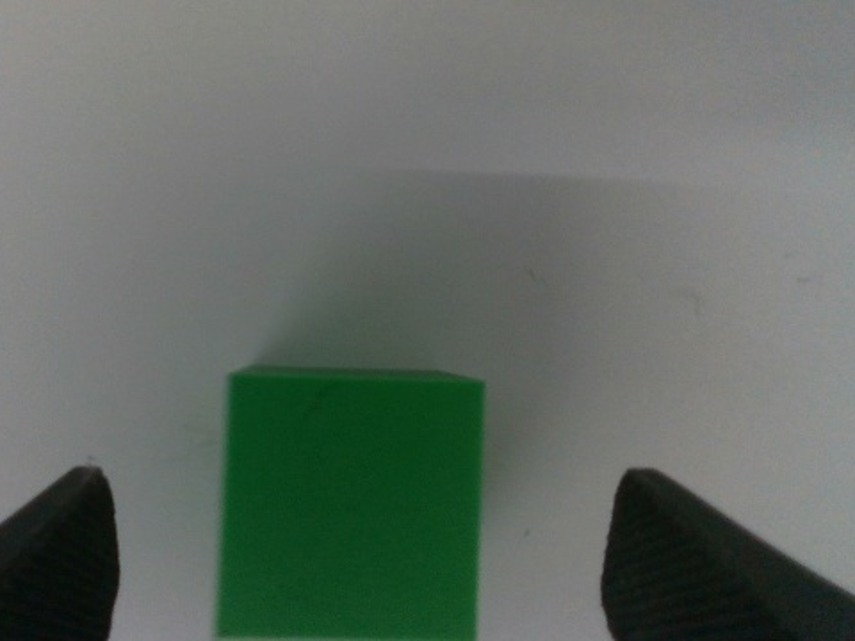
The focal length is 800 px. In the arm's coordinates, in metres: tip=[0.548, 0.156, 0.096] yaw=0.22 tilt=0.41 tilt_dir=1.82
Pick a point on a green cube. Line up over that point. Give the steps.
Green cube: at (353, 503)
Where the gripper would land: (352, 495)
Error right in the picture ≈ 0.001 m
Error up in the picture ≈ -0.002 m
Picture right, in the arm's axes = (cos(yaw), sin(yaw)) = (cos(0.22), sin(0.22)) = (0.976, 0.218)
Picture up, in the arm's axes = (-sin(yaw), cos(yaw)) = (-0.218, 0.976)
Move = error right × picture right + error up × picture up = 0.001 × (0.976, 0.218) + (-0.002) × (-0.218, 0.976) = (0.001, -0.002) m
Target = tip + move = (0.548, 0.156) + (0.001, -0.002) = (0.549, 0.154) m
Distance to move = √(0.001² + (-0.002)²) = 0.002 m
Lined up to begin with (within 0.02 m)? 0.002 < 0.02, so yes
